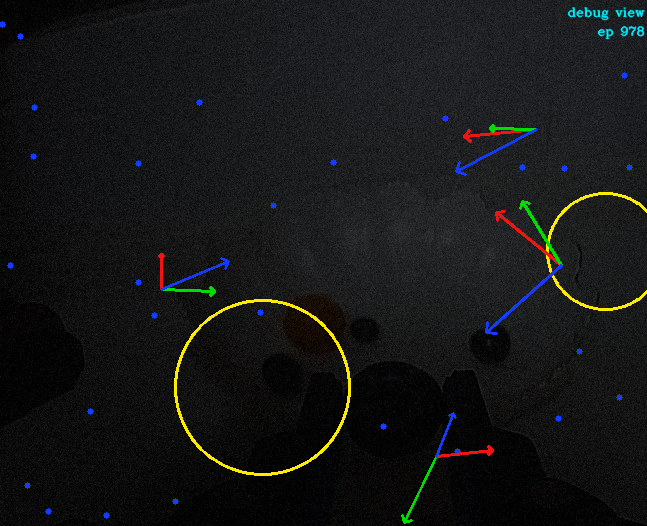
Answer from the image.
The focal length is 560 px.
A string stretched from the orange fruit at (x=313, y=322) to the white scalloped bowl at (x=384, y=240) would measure 12.5 cm.
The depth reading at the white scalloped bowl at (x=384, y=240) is 48.6 cm.
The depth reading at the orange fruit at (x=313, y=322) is 39.5 cm.
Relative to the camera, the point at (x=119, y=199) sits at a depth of 51.0 cm.
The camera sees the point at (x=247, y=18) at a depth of 43.8 cm.
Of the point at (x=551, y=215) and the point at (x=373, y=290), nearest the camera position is the point at (x=373, y=290).
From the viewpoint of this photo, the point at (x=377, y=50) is 46.3 cm away.
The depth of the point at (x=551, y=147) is 52.8 cm.
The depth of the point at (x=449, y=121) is 50.5 cm.
